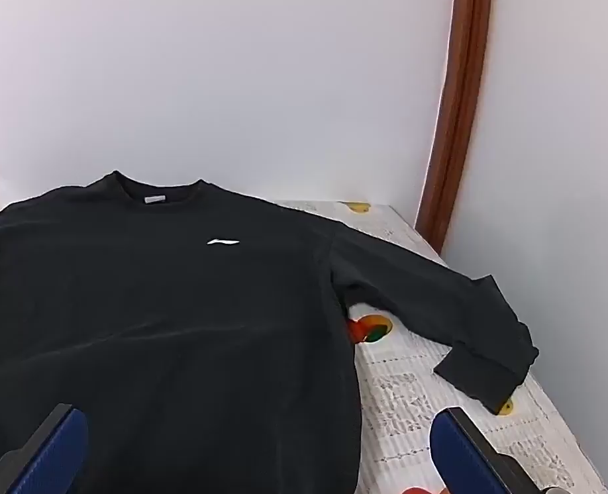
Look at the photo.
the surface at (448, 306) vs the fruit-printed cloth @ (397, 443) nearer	The fruit-printed cloth @ (397, 443).
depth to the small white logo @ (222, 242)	591 mm.
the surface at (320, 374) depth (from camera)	377 mm.
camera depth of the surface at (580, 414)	462 mm.
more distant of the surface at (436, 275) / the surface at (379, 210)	The surface at (379, 210).
